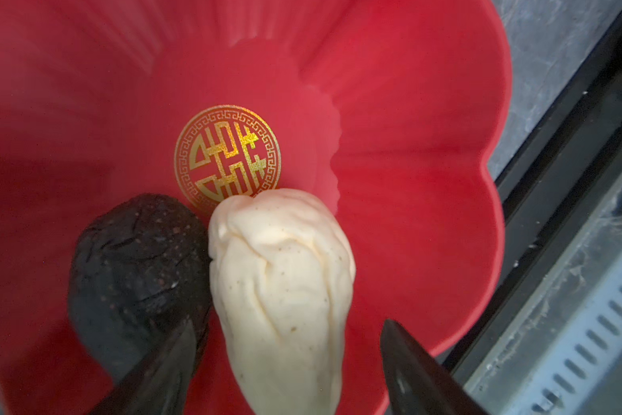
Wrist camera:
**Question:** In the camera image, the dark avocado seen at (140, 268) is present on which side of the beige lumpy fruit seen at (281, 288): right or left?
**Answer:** left

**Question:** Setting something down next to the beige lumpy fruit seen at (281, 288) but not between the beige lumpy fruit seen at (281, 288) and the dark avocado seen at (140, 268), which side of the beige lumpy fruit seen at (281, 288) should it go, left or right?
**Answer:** right

